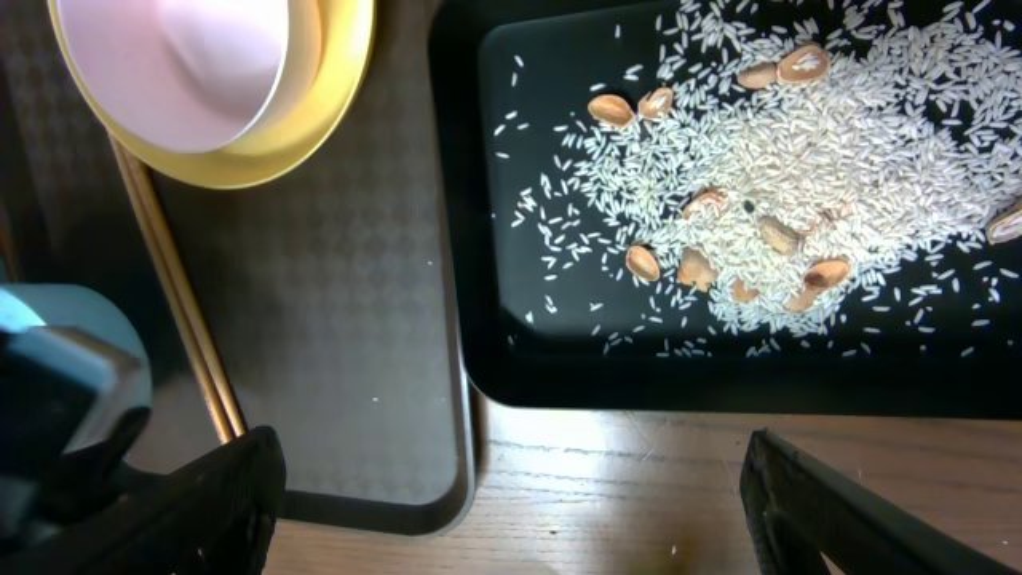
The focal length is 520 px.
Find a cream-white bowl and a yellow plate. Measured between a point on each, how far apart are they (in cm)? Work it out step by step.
Cream-white bowl: at (197, 69), depth ≈ 27.4 cm
Yellow plate: at (267, 152), depth ≈ 27.1 cm
Difference in the image plane ≈ 6.0 cm
Depth difference = 27.4 − 27.1 = 0.3 cm
Distance = √(difference in the image plane² + depth difference²) = √(6.0² + 0.3²) = 6.0 cm
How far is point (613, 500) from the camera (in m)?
0.294
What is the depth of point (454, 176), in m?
0.235
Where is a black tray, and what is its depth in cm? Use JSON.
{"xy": [537, 366], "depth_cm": 27.7}
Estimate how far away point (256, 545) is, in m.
0.095
